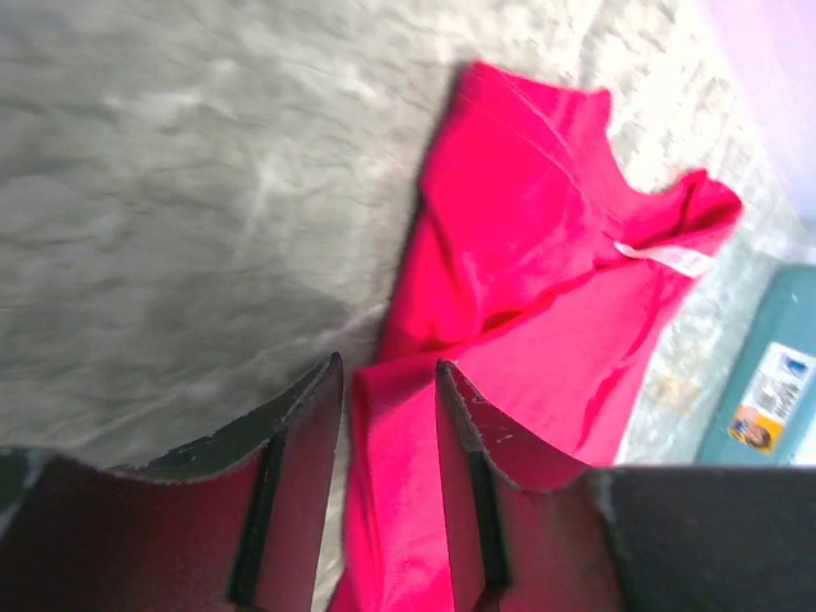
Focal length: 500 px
Gripper shoves the small white neck label at (690, 262) sideways, camera view: which way does it go, right or left?
Right.
If you covered the left half of this photo with your hand, would most of the small white neck label at (690, 262) still be visible?
Yes.
